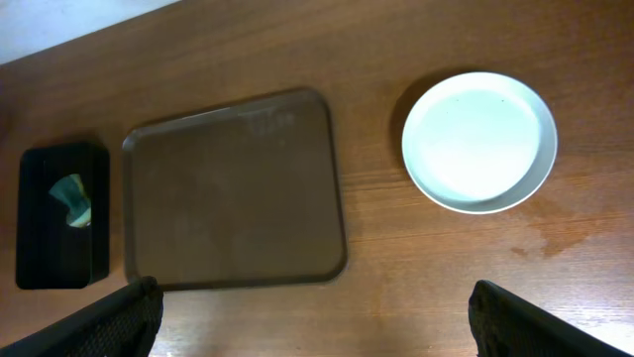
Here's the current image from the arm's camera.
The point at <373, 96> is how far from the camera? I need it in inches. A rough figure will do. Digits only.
20
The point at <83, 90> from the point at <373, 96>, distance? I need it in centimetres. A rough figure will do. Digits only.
61
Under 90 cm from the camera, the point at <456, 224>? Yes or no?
yes
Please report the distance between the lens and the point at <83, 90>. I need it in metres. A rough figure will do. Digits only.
0.67
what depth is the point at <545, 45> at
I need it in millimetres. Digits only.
438
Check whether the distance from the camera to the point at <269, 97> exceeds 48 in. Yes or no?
no
